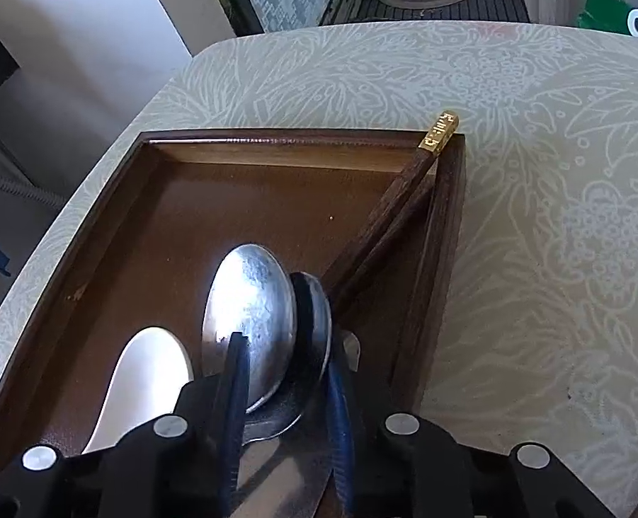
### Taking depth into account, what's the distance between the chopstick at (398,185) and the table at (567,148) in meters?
0.098 metres

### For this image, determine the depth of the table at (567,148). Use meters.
0.180 metres

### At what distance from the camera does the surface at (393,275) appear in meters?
0.158 metres

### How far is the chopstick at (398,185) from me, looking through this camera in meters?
0.155 metres

